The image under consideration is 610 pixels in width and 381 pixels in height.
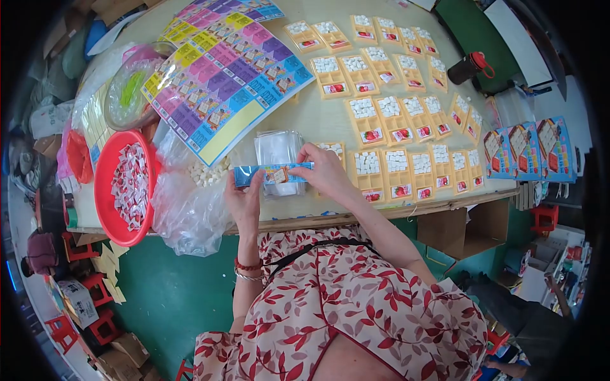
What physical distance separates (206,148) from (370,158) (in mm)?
374

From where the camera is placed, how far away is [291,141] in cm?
37.8

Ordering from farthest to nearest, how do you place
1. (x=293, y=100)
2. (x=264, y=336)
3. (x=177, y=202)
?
1. (x=293, y=100)
2. (x=177, y=202)
3. (x=264, y=336)

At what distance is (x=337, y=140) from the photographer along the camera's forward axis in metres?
0.455

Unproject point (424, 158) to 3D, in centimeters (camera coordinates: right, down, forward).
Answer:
(33.5, -10.5, 44.3)

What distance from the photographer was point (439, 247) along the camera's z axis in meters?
0.853

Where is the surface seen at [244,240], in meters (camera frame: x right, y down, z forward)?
(-0.100, 0.078, 0.330)

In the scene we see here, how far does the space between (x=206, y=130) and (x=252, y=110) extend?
0.106 m

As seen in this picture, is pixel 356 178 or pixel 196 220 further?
pixel 356 178

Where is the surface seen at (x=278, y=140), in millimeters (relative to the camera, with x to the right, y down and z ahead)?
(-45, -113, 377)

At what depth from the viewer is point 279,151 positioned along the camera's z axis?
14.73 inches

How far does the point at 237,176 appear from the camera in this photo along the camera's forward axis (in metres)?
0.341

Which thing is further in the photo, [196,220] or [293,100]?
[293,100]

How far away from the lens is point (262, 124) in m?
0.432

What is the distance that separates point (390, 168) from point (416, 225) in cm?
85.8

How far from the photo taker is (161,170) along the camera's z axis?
380mm

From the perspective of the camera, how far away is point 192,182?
419mm

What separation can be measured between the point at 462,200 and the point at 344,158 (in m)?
0.406

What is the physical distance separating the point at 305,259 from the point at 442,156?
0.470 metres

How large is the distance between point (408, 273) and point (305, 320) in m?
0.164

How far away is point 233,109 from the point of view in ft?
1.194

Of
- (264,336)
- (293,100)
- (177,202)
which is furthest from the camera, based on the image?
(293,100)
